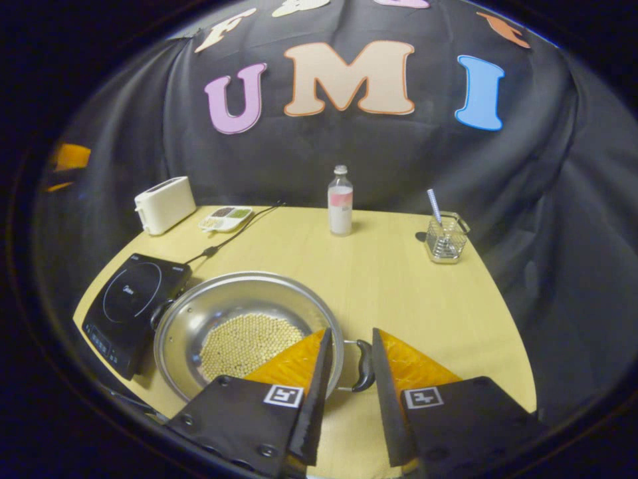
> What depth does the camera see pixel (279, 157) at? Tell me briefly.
Along the camera's viewing axis, pixel (279, 157) is 25.5 inches out.
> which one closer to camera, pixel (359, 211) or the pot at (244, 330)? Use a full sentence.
Comparing pixel (359, 211) and the pot at (244, 330), the smaller distance from the camera belongs to the pot at (244, 330).
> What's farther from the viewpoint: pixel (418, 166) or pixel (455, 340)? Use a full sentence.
Ranking pixel (418, 166) and pixel (455, 340) by depth, the farther comes out as pixel (418, 166).
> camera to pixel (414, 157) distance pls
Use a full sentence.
From where the picture was taken, pixel (414, 157) is about 21.4 inches away.
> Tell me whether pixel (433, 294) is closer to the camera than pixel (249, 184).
yep
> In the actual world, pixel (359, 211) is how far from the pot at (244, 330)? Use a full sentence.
The estimated distance from the pot at (244, 330) to pixel (359, 211) is 21.1 inches.
